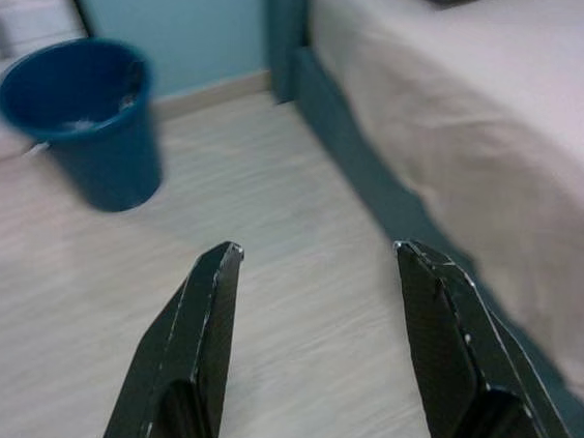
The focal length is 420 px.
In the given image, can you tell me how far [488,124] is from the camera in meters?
0.58

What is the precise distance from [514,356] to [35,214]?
1066mm

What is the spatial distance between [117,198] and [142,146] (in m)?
0.13

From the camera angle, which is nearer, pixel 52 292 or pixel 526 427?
pixel 526 427

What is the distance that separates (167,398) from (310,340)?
0.79 m

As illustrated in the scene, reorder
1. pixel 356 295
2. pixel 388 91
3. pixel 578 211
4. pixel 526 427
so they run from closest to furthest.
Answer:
1. pixel 526 427
2. pixel 578 211
3. pixel 388 91
4. pixel 356 295

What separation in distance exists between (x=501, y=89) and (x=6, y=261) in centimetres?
97.6

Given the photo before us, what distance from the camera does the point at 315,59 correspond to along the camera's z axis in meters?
0.98

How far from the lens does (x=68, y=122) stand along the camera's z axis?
0.96 meters

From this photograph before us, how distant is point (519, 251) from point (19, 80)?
0.96 m

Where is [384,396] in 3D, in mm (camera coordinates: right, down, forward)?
(169, 321, 768)

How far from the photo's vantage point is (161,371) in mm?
68

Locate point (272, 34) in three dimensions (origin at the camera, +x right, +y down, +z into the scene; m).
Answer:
(-0.046, -0.457, 1.035)

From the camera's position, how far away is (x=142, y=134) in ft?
2.80

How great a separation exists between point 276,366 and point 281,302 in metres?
0.12

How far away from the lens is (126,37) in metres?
0.93

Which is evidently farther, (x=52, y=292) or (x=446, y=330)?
(x=52, y=292)

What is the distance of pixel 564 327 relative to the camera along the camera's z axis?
531mm

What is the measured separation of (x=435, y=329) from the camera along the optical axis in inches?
3.27

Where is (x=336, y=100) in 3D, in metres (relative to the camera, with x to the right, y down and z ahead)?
(0.100, -0.263, 0.937)

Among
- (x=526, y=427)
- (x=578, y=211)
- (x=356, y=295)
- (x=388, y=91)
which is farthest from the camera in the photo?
(x=356, y=295)

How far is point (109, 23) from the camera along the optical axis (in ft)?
2.93
